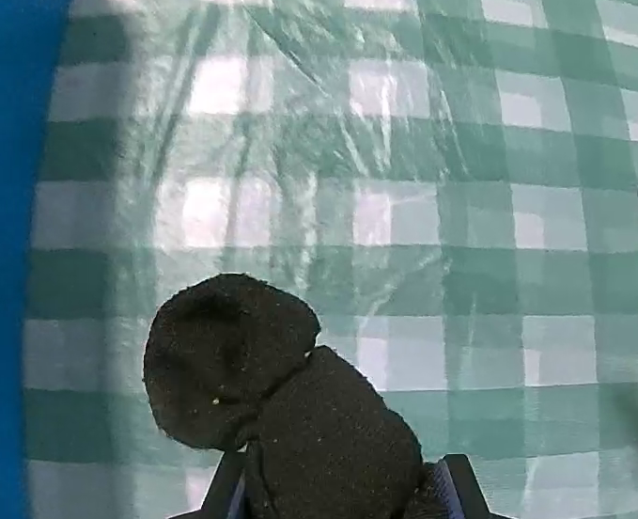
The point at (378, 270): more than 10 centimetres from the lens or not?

Yes.

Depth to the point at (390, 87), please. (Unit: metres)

0.253 metres.

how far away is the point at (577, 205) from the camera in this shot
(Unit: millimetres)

246 millimetres.

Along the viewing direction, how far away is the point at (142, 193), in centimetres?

23.7 centimetres.

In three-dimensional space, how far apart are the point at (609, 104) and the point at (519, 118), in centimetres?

5.5 centimetres.

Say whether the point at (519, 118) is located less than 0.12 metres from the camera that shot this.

No.

